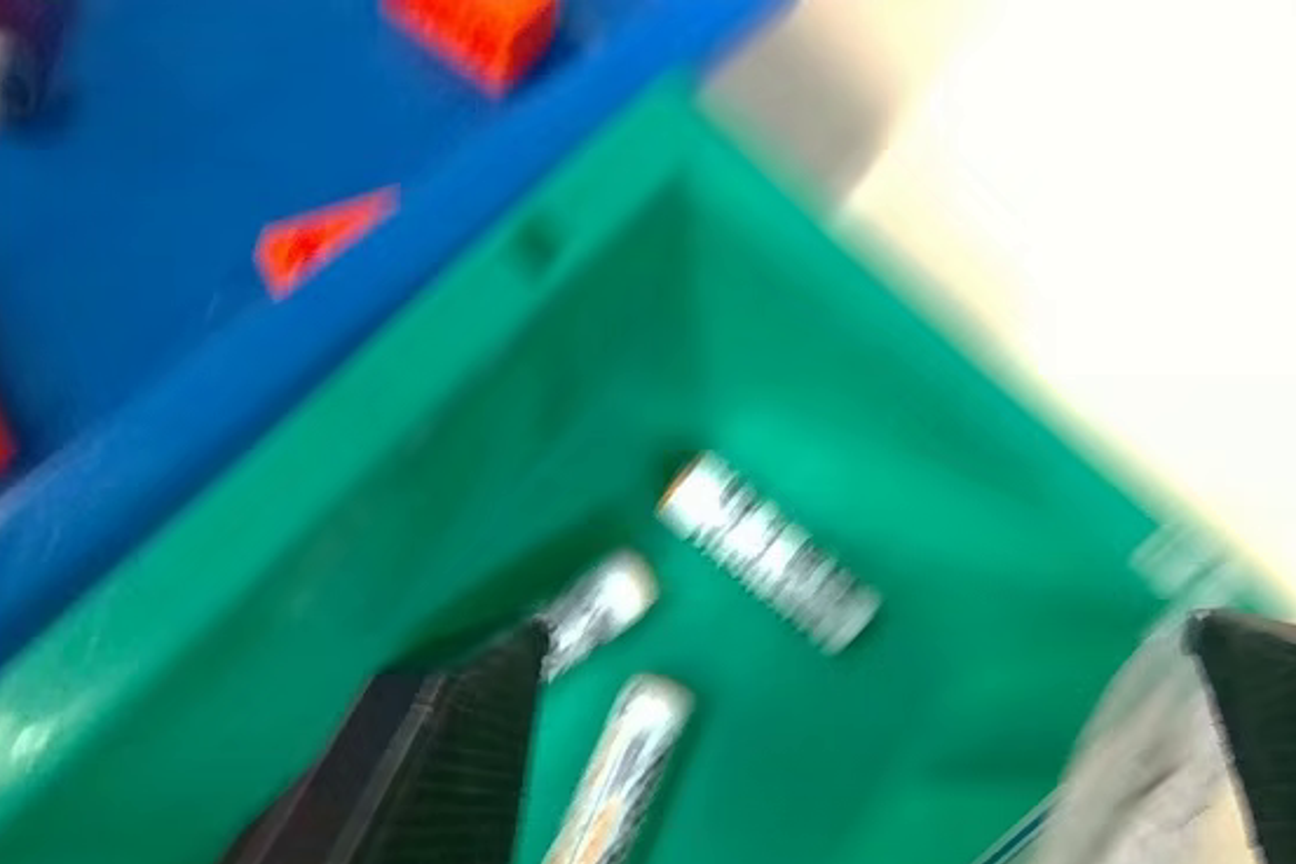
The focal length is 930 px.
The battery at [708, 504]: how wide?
About 16mm
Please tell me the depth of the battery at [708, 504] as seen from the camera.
About 191mm
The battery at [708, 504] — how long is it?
About 50mm
